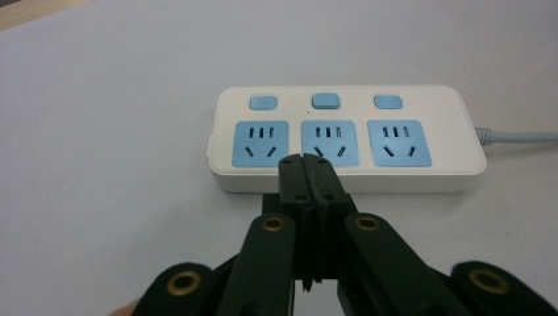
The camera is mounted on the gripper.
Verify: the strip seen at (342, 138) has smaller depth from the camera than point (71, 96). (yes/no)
yes
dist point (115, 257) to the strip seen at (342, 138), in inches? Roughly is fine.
6 in
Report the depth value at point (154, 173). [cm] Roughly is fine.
20 cm
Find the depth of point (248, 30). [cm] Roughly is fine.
28 cm
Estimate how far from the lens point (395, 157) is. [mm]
173 mm
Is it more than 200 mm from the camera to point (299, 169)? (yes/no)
no
